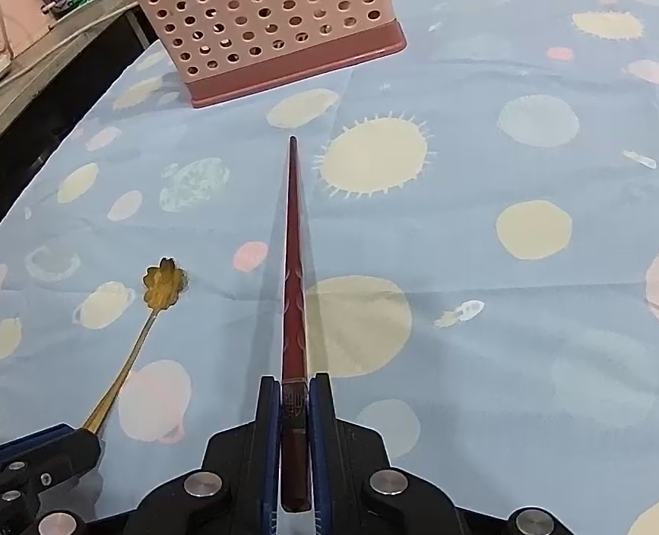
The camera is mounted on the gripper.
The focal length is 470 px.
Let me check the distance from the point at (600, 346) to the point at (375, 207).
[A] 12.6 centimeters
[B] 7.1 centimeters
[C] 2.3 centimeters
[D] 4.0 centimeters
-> A
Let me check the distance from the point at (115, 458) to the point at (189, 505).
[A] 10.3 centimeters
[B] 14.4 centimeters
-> B
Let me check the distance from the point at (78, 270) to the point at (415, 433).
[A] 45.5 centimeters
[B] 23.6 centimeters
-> B
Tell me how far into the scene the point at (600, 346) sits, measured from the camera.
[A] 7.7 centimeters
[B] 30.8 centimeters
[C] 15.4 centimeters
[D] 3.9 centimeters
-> C
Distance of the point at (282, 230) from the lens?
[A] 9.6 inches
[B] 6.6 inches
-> A
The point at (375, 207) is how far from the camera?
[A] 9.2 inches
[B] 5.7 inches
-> A
